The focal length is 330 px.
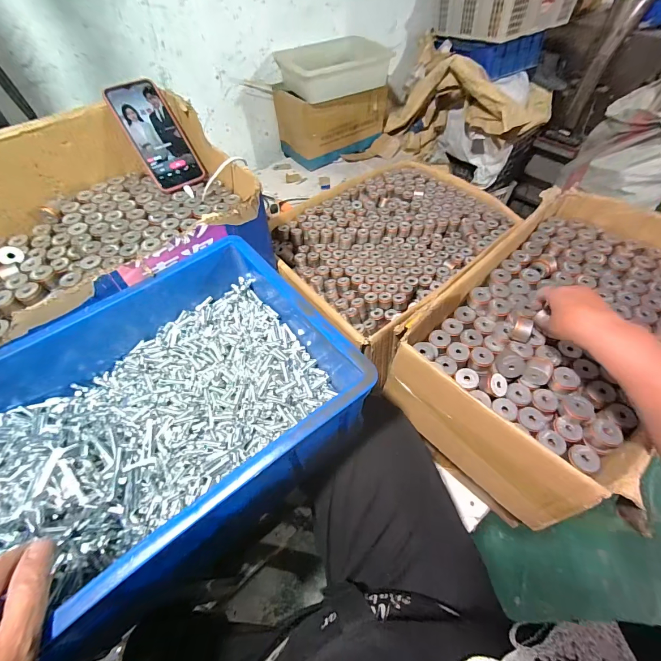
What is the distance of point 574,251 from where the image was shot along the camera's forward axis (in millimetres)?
636

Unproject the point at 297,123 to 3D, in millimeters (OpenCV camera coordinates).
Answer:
(-108, -690, 1110)

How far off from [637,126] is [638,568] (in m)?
1.766

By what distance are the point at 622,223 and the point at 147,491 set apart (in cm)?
91.9

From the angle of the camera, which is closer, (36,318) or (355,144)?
(36,318)

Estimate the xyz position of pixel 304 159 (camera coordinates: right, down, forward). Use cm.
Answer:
(-9.8, -63.5, 123.8)

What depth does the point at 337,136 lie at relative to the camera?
1.179 m

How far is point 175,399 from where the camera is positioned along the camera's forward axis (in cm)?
41.4

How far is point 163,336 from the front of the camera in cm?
45.2

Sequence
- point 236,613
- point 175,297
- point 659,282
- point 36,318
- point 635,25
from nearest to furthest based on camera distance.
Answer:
point 36,318, point 175,297, point 659,282, point 236,613, point 635,25

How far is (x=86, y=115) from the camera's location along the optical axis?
505 millimetres

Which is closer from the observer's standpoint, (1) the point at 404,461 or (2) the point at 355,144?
(1) the point at 404,461

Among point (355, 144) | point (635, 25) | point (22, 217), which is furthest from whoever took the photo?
point (635, 25)

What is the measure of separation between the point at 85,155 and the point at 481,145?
153.4 centimetres

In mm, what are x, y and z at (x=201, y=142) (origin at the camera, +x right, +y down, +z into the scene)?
(-217, -315, 560)

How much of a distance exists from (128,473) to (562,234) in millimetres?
825

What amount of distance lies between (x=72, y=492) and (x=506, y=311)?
0.636 metres

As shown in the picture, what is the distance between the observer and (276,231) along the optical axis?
0.672m

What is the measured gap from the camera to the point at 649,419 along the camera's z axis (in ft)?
1.067

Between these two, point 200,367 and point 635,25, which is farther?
point 635,25

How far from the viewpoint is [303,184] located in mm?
1196

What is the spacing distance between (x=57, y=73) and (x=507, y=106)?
1282mm

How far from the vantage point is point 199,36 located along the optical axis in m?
0.925
